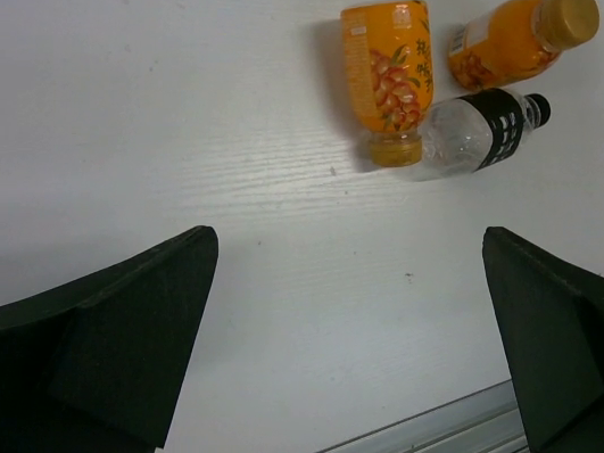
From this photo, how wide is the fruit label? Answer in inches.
roughly 2.4 inches

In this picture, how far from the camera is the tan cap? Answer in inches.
The depth is 11.9 inches.

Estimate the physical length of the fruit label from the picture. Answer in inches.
3.5 inches end to end.

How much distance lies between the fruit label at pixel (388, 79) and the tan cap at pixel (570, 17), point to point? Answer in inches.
Approximately 5.2 inches.

